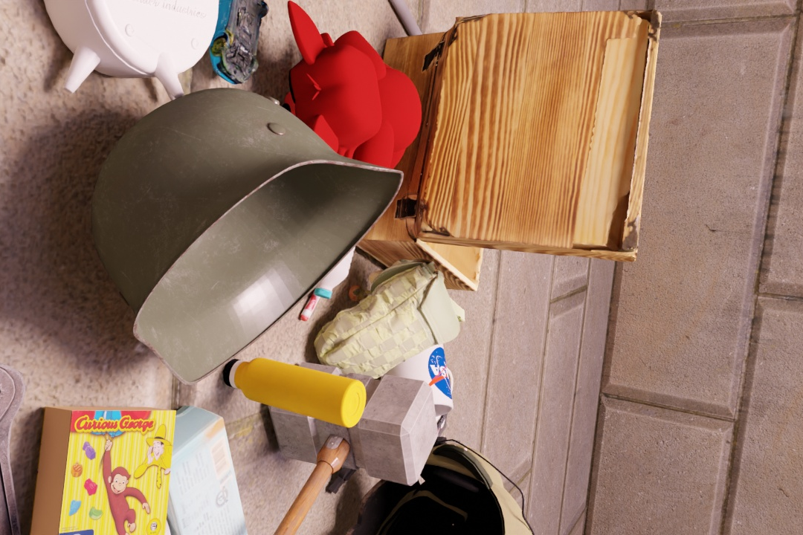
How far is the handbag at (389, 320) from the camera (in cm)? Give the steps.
Endpoints: (319, 361), (447, 288)
Physical size ≈ 18.0 cm
Apparent size = √((447 − 319)² + (361 − 288)²) = 147 px
Focal length ≈ 680 px
Depth = focal length × physical size ÷ apparent size = 680 × 18.0 ÷ 147 = 83.3 cm
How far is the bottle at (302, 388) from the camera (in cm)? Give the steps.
Endpoints: (222, 370), (364, 407)
Physical size ≈ 14.0 cm
Apparent size = √((364 − 222)² + (407 − 370)²) = 147 px
Depth = focal length × physical size ÷ apparent size = 680 × 14.0 ÷ 147 = 64.8 cm
